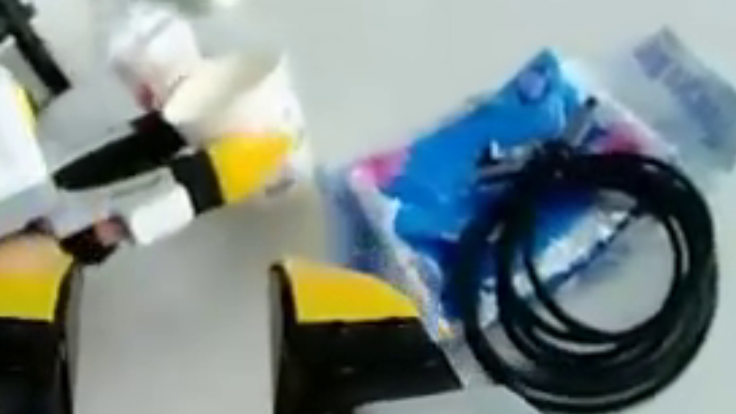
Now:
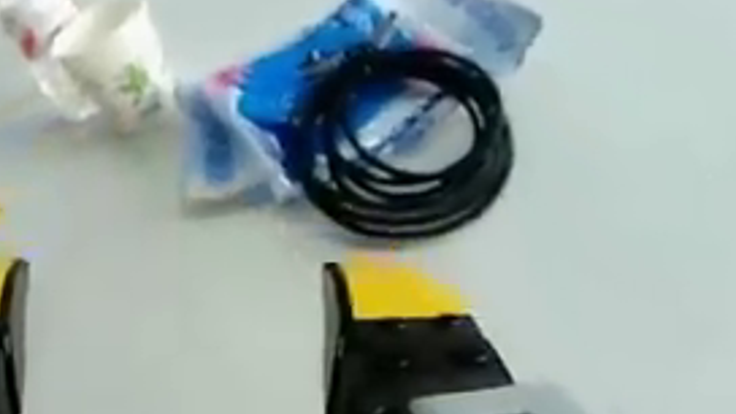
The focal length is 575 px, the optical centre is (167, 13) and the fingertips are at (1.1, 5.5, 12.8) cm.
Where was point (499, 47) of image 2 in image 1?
[708, 141]
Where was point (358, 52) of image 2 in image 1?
[549, 153]
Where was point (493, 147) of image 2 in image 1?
[696, 299]
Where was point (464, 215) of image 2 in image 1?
[650, 386]
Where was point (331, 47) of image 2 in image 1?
[511, 135]
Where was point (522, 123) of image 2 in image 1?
[729, 258]
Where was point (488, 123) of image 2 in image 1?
[694, 263]
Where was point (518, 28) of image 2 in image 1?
[732, 120]
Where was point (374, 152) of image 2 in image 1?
[553, 288]
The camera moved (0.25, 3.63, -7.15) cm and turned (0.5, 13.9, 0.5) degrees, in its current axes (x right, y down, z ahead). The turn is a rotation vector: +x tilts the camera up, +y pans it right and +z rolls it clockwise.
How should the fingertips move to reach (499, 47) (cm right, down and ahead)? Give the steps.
In image 1: (708, 141)
Lens distortion: too large to triangulate
Depth ≈ 27.9 cm
Right of the camera ≈ 18.3 cm
Down from the camera ≈ 1.9 cm
From the fingertips = (right, down, depth) − fingertips = (18.3, 1.9, 27.9) − (1.1, 5.5, 12.8) = (17.2, -3.6, 15.1) cm
If I closed now, would that point be between the fingertips? no
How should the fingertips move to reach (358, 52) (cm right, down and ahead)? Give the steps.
In image 1: (549, 153)
Lens distortion: too large to triangulate
Depth ≈ 29.2 cm
Right of the camera ≈ 10.1 cm
Down from the camera ≈ 2.1 cm
From the fingertips = (right, down, depth) − fingertips = (10.1, 2.1, 29.2) − (1.1, 5.5, 12.8) = (9.0, -3.4, 16.4) cm
If I closed now, would that point be between the fingertips? no
